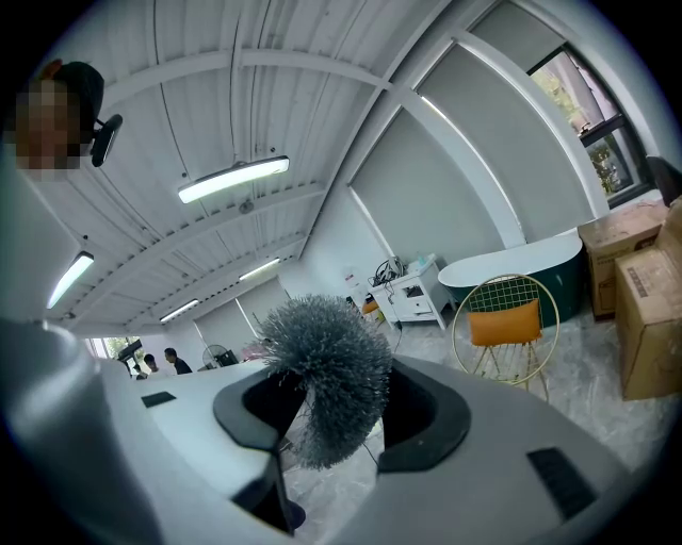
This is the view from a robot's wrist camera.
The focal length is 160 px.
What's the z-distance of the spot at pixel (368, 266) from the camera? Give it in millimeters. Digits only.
2959
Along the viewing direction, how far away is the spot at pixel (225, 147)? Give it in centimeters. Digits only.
115.4
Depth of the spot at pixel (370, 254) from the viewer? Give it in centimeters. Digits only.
278.9
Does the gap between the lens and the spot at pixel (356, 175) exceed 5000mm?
No
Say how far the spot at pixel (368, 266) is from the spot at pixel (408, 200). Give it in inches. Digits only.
55.0
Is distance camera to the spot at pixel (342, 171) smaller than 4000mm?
Yes
